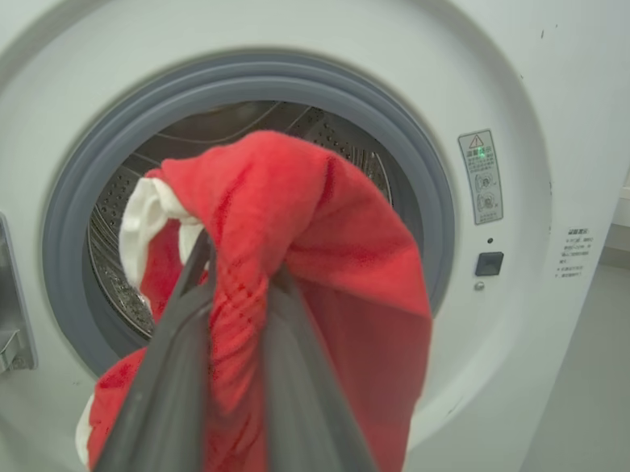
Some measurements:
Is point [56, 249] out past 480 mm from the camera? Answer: No
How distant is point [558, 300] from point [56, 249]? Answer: The 3D distance between point [56, 249] and point [558, 300] comes to 437 mm.
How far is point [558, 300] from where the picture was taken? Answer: Relative to the camera, point [558, 300] sits at a depth of 404 mm.
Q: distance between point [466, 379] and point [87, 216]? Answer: The real-world distance between point [466, 379] and point [87, 216] is approximately 386 mm.
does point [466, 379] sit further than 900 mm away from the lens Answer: No
